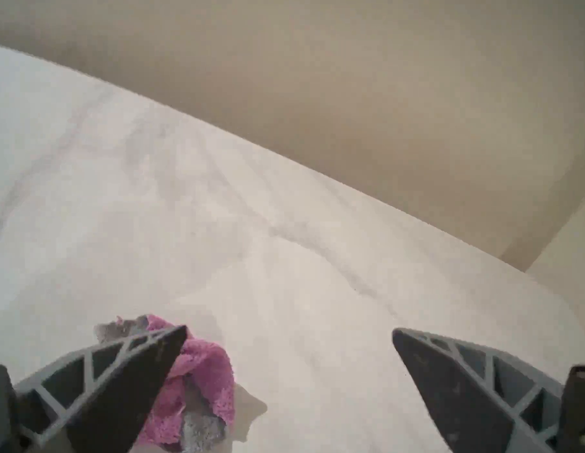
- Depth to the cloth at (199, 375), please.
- 23.8 cm
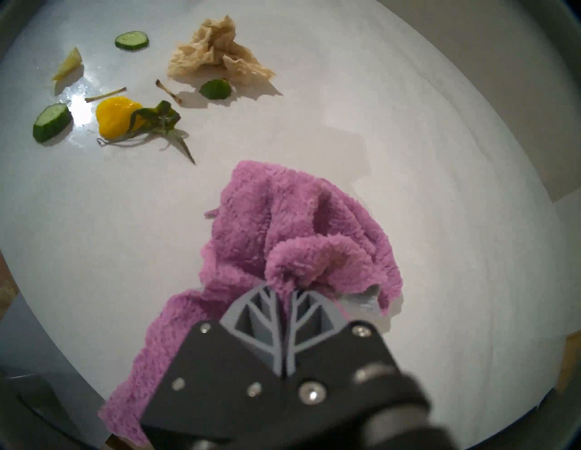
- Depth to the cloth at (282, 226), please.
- 10.3 cm
